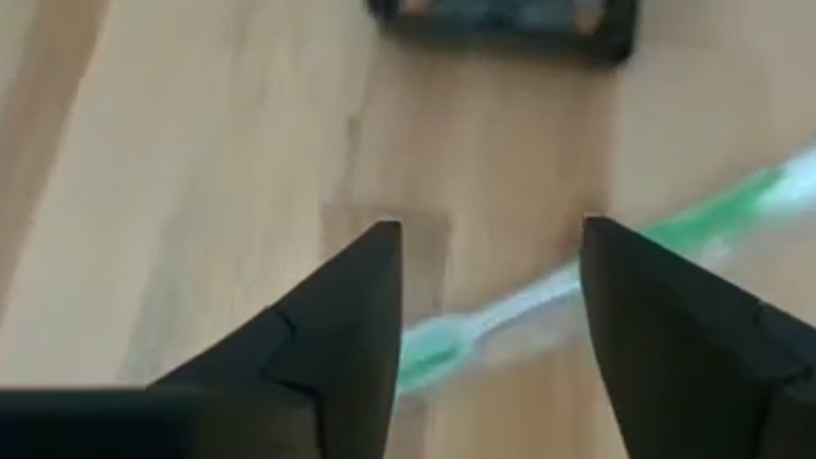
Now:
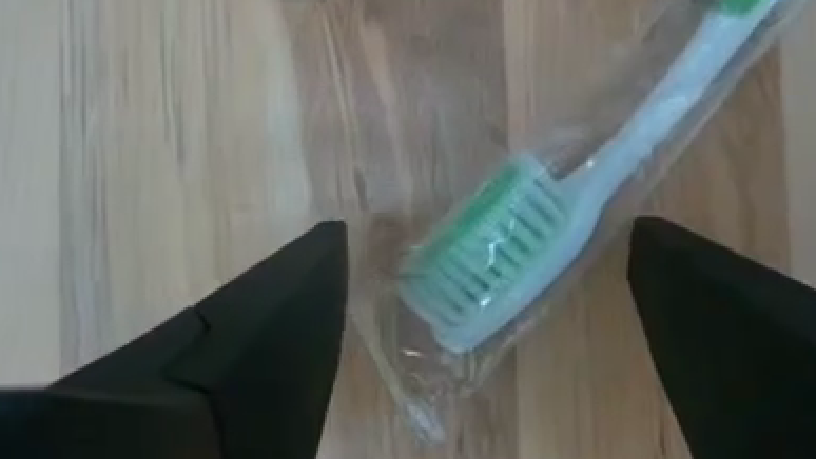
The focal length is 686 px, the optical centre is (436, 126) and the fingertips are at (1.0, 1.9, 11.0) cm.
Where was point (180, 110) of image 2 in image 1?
[242, 257]
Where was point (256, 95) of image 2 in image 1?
[293, 254]
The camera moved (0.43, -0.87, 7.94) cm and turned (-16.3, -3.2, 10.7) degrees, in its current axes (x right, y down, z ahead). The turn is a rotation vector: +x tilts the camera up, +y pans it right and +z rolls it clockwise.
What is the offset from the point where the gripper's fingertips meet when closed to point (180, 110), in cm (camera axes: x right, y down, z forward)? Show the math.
Match in image 1: (242, 257)
Lens distortion: small
Without the rotation = (242, 257) rotated by (16.3, 3.2, -10.7) degrees = (295, 90)
Disparity in x = 295 - 180 = 115 px
Pixels from centre = 295 - 436 = -141 px
Depth = (focal length × move right - pixels from centre × move ahead) / disparity = (686 × 0.43 - (-141) × 7.94) / 115 = (294.98 - (-1119.54)) / 115 = 1414.52 / 115 = 12.3 cm
Right of the camera = (x - centre x) × depth / focal length = (180 - 436) × 12.3 / 686 = -4.6 cm
Down from the camera = (y - centre y) × depth / focal length = (110 - 126) × 12.3 / 686 = -0.3 cm
Offset = (right, down, depth) - fingertips = (-4.6, -0.3, 12.3) - (1.0, 1.9, 11.0) = (-5.6, -2.2, 1.3) cm
Between the fingers? no
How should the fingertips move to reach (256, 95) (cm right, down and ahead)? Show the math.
Match in image 1: (293, 254)
Lens distortion: small
Without the rotation = (293, 254) rotated by (16.3, 3.2, -10.7) degrees = (342, 78)
Disparity in x = 342 - 256 = 86 px
Pixels from centre = 342 - 436 = -94 px
Depth = (focal length × move right - pixels from centre × move ahead) / disparity = (686 × 0.43 - (-94) × 7.94) / 86 = (294.98 - (-746.36)) / 86 = 1041.34 / 86 = 12.1 cm
Right of the camera = (x - centre x) × depth / focal length = (256 - 436) × 12.1 / 686 = -3.2 cm
Down from the camera = (y - centre y) × depth / focal length = (95 - 126) × 12.1 / 686 = -0.5 cm
Offset = (right, down, depth) - fingertips = (-3.2, -0.5, 12.1) - (1.0, 1.9, 11.0) = (-4.2, -2.4, 1.1) cm
Between the fingers? no
